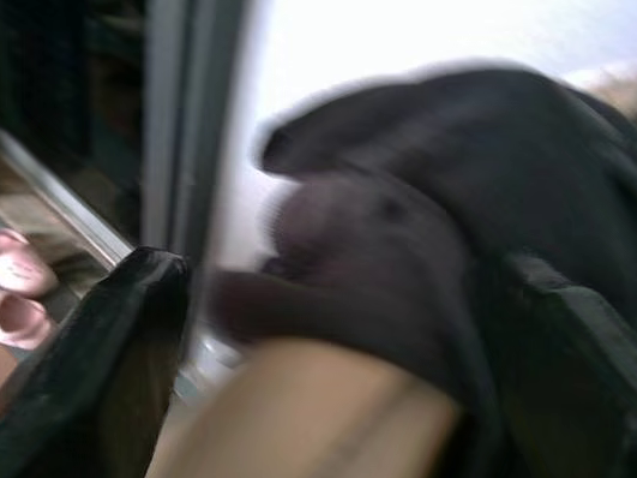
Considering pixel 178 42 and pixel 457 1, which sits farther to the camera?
pixel 178 42

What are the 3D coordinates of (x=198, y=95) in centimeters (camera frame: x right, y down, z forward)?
(-13.6, -16.3, 54.6)

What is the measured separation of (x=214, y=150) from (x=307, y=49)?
20.6 cm

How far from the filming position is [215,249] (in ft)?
2.319

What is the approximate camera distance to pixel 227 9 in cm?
49.1

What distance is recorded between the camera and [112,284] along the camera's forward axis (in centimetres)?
7.5

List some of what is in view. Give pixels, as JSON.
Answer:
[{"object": "black garment", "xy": [436, 219]}]

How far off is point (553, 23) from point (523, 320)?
32.4 cm

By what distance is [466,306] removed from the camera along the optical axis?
0.328 ft

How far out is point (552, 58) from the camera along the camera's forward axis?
0.346 metres

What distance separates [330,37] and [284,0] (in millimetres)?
61

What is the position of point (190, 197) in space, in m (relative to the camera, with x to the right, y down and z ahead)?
(-0.175, -0.057, 0.659)

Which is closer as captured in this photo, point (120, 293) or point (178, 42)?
point (120, 293)

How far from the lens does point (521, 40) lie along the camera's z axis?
0.352 meters

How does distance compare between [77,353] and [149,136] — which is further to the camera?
[149,136]

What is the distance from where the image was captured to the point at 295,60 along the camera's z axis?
1.576 feet

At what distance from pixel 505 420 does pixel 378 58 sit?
1.259 ft

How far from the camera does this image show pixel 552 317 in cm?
7.4
